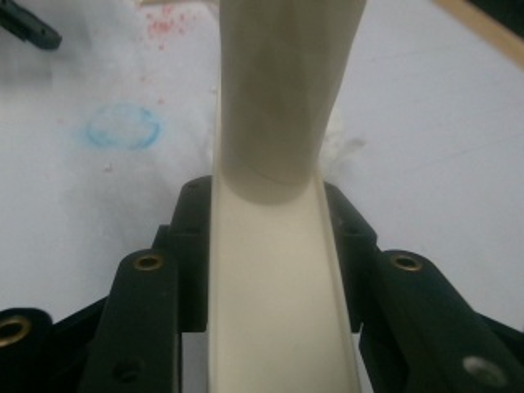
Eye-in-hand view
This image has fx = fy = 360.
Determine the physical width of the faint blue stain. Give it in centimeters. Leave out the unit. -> 4.9
